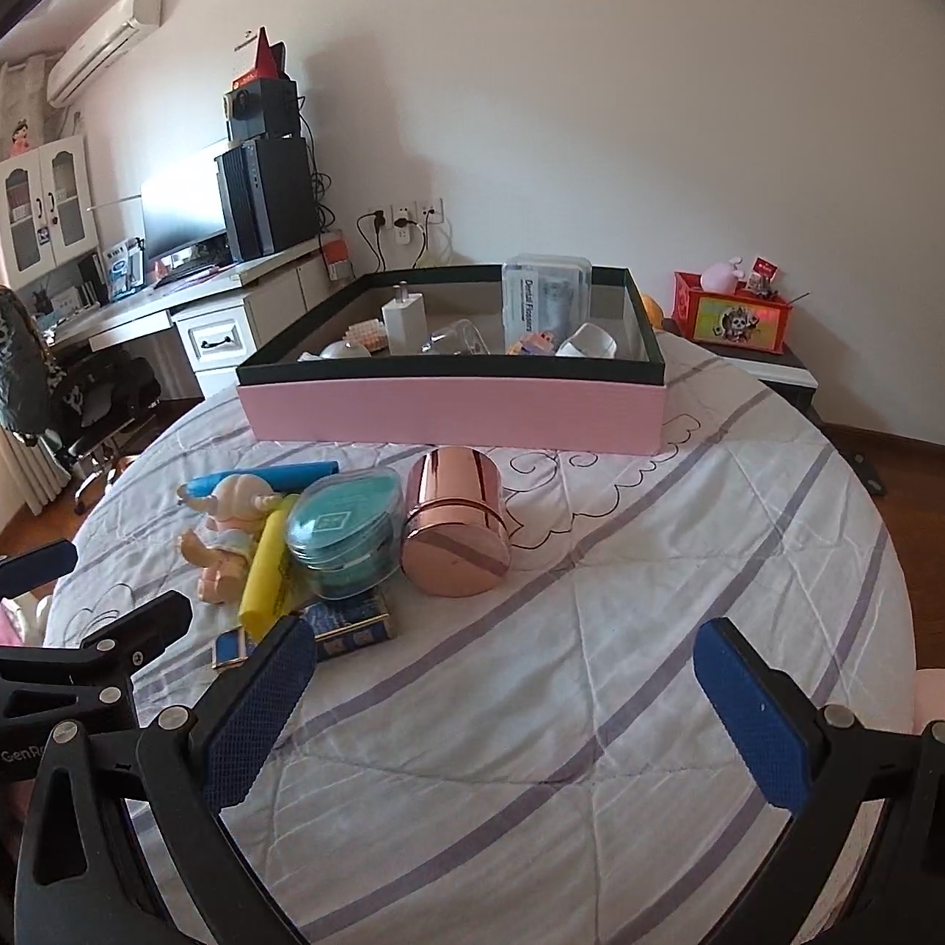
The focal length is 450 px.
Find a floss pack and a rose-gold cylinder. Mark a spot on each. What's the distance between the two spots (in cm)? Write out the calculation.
Floss pack: pixel (542, 296), depth ≈ 28.7 cm
Rose-gold cylinder: pixel (455, 519), depth ≈ 17.2 cm
Offset in the image plane ≈ 15.2 cm
Depth offset = 28.7 − 17.2 = 11.5 cm
Total distance = √(offset in the image plane² + depth offset²) = √(15.2² + 11.5²) = 19.1 cm
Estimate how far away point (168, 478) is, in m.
0.267
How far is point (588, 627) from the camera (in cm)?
17.3
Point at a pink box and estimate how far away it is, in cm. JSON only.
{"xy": [450, 412], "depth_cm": 26.4}
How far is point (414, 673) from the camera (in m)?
0.162
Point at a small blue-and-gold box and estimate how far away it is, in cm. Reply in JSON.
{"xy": [353, 626], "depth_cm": 16.7}
